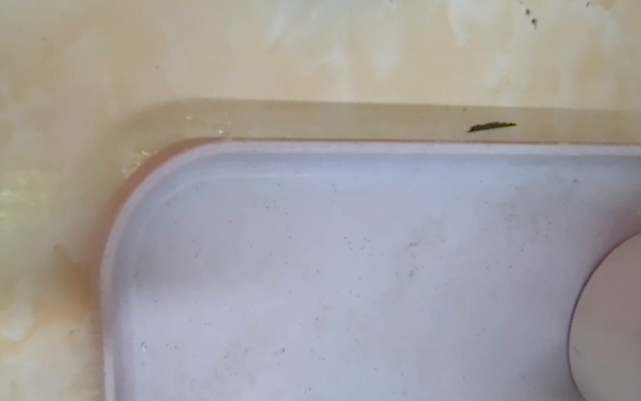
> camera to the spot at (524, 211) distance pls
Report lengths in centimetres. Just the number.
18.8
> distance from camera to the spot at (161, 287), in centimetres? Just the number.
14.0
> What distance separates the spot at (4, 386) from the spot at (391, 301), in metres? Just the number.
0.118
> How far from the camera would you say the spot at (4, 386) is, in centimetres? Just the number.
12.8
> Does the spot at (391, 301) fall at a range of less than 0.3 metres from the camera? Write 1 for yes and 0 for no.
1
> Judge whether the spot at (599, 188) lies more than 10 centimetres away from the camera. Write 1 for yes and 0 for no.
1
